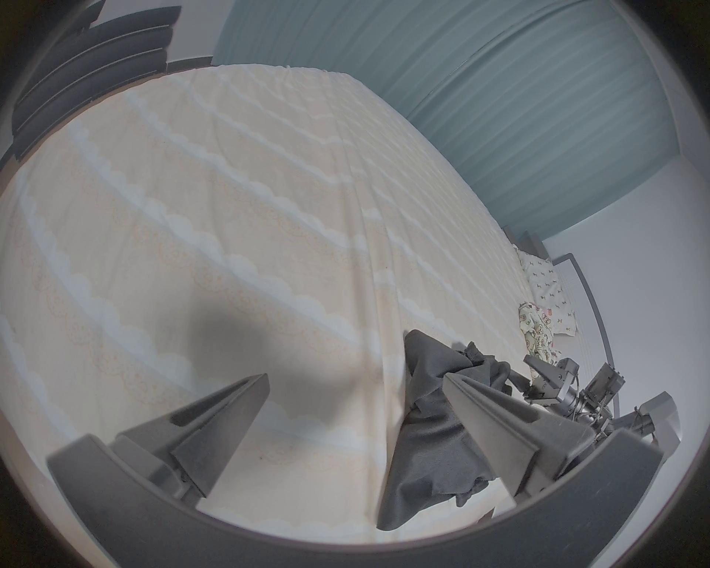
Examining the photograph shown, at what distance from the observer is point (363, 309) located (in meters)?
0.166

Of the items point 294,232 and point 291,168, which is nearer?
point 294,232

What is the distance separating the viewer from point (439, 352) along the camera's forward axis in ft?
0.552

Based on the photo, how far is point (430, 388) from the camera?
14.3 cm

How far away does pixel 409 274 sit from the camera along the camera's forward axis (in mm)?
231

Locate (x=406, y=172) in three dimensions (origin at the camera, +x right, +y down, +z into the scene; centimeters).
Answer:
(11.7, -24.7, 38.2)

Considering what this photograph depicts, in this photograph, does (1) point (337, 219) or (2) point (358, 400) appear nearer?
(2) point (358, 400)

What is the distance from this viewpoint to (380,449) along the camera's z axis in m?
0.120

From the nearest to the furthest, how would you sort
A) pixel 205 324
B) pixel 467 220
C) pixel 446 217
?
1. pixel 205 324
2. pixel 446 217
3. pixel 467 220

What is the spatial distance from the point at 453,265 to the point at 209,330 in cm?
35.9

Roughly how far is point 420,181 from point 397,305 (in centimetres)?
37.2

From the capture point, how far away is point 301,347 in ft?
0.413

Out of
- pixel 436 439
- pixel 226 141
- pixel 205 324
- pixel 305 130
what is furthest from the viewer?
pixel 305 130

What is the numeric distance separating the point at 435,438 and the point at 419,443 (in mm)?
16

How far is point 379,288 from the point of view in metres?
0.189

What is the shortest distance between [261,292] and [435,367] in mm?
156

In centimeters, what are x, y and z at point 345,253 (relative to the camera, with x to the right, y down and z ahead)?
(-0.8, -2.9, 18.2)

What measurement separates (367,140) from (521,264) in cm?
147.3

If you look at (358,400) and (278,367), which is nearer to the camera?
(278,367)

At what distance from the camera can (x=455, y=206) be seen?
1.710 feet

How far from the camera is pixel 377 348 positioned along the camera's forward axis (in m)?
0.156

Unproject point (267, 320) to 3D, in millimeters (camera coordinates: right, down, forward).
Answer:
(-57, 24, 120)

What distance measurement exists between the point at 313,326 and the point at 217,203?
125mm
